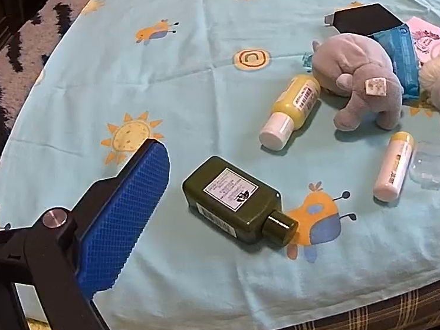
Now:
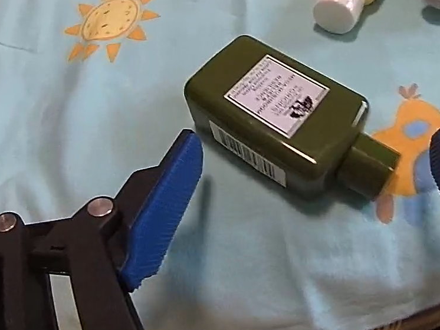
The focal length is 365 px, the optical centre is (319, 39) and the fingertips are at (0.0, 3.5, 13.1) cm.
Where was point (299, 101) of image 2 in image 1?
[242, 193]
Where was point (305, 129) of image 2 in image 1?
[244, 207]
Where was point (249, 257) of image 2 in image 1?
[219, 276]
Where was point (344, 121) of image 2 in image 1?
[264, 203]
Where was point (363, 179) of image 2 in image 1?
[277, 235]
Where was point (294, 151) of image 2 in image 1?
[237, 218]
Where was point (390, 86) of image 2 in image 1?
[304, 184]
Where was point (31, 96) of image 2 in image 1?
[82, 185]
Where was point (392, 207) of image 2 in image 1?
[296, 251]
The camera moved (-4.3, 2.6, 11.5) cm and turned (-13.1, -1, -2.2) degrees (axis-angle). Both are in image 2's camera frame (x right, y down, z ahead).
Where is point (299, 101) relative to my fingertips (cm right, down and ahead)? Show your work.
Match in image 1: (242, 193)
Lens distortion: too large to triangulate
Depth by eye ≈ 12.7 cm
Right of the camera = (x - centre x) * depth / focal length = (299 - 319) * 12.7 / 365 = -0.7 cm
Down from the camera = (y - centre y) * depth / focal length = (101 - 39) * 12.7 / 365 = 2.2 cm
Offset = (right, down, depth) - fingertips = (-0.7, 2.2, 12.7) - (0.0, 3.5, 13.1) = (-0.7, -1.3, -0.4) cm
If I closed now, would that point be between the fingertips? maybe
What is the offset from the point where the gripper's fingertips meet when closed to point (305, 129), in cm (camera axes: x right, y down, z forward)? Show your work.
Match in image 1: (244, 207)
Lens distortion: too large to triangulate
Depth by eye ≈ 11.9 cm
Right of the camera = (x - centre x) * depth / focal length = (305 - 319) * 11.9 / 365 = -0.5 cm
Down from the camera = (y - centre y) * depth / focal length = (129 - 39) * 11.9 / 365 = 2.9 cm
Offset = (right, down, depth) - fingertips = (-0.5, 2.9, 11.9) - (0.0, 3.5, 13.1) = (-0.5, -0.6, -1.2) cm
If I closed now, would that point be between the fingertips? yes
